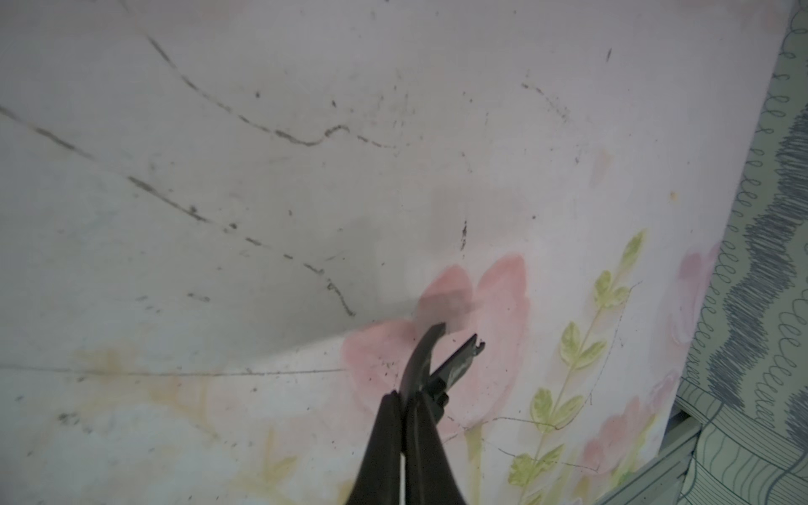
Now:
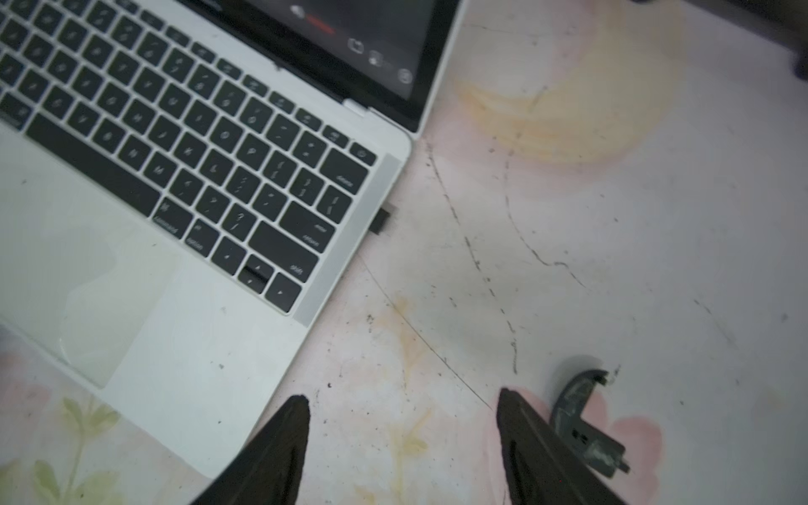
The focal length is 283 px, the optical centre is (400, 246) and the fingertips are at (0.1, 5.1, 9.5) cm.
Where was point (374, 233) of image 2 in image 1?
out of view
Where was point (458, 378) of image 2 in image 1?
[282, 374]
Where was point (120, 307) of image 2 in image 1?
out of view
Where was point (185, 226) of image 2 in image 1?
out of view
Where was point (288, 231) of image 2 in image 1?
out of view
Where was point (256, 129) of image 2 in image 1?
out of view
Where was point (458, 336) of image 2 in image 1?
[244, 334]
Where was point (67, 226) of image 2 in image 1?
out of view
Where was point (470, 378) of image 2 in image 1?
[298, 362]
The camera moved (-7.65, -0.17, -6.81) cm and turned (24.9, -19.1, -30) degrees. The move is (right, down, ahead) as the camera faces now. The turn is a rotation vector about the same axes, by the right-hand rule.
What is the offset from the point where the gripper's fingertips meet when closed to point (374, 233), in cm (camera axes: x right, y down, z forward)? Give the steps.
Same point in image 1: out of view, so can't triangulate
Depth by eye ≈ 17.3 cm
Right of the camera = (x - centre x) · depth / focal length = (374 - 400) · 17.3 / 283 = -1.6 cm
Down from the camera = (y - centre y) · depth / focal length = (233 - 246) · 17.3 / 283 = -0.8 cm
From the fingertips = (right, down, depth) - fingertips = (-1.6, -0.8, 17.3) - (0.1, 5.1, 9.5) = (-1.7, -5.9, 7.8) cm
If I closed now, would that point be between the fingertips? no
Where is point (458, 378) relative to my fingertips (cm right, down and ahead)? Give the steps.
Same point in image 1: (282, 374)
Lens distortion: small
Corrected for the turn = (282, 374) rotated by (-24.9, 19.1, 30) degrees = (275, 457)
Disparity in x = 275 - 458 = -183 px
Pixels from centre = 275 - 400 = -125 px
Depth = (focal length · move right - pixels from centre · move ahead) / disparity = (283 · (-7.65) - (-125) · (-6.81)) / (-183) = (-2164.95 - 851.25) / (-183) = -3016.2 / (-183) = 16.5 cm
Right of the camera ≈ 3.3 cm
Down from the camera ≈ 7.1 cm
From the fingertips = (right, down, depth) - fingertips = (3.3, 7.1, 16.5) - (0.1, 5.1, 9.5) = (3.2, 2.0, 7.0) cm
If I closed now, would that point be between the fingertips? no
